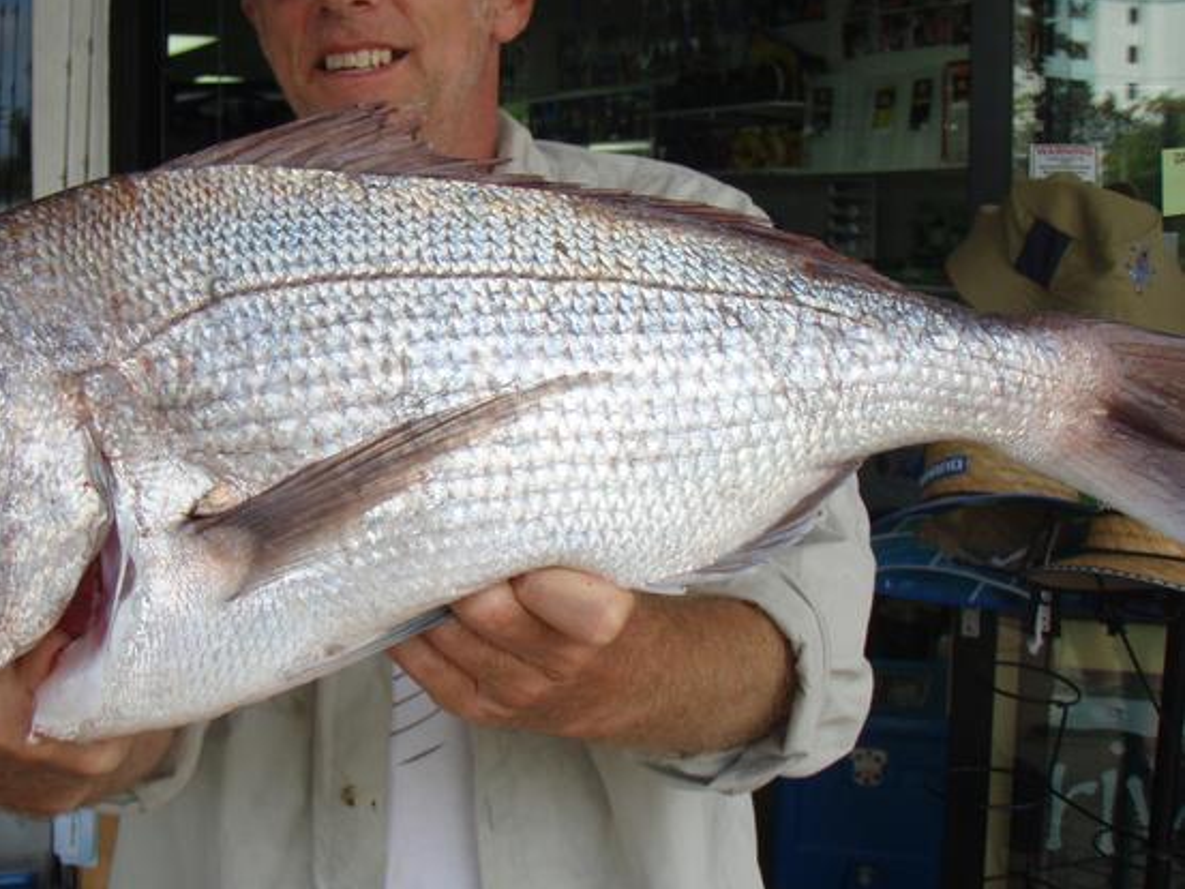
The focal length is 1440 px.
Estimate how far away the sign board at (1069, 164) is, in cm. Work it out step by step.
Opposite edges: (1027, 160), (1101, 164)
Actual size ≈ 19.1 cm
Size in pixels = √((1101 − 1027)² + (164 − 160)²) = 74 px
Depth = focal length × actual size ÷ size in pixels = 1440 × 19.1 ÷ 74 = 371.7 cm
